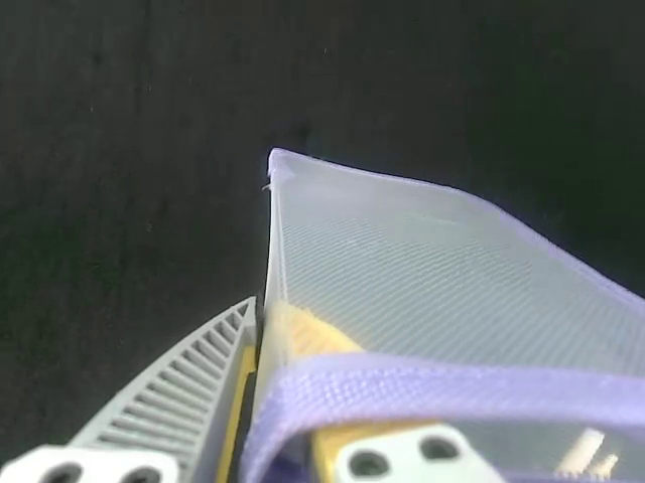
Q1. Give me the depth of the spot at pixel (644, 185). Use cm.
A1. 27.2 centimeters

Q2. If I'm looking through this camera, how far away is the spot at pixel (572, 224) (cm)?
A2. 27.2 centimeters

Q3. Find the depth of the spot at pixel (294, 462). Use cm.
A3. 8.9 centimeters

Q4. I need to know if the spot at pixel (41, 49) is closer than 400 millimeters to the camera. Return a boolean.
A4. true

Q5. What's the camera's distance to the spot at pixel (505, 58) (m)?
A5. 0.264 meters

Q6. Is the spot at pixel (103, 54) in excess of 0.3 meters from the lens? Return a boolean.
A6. false

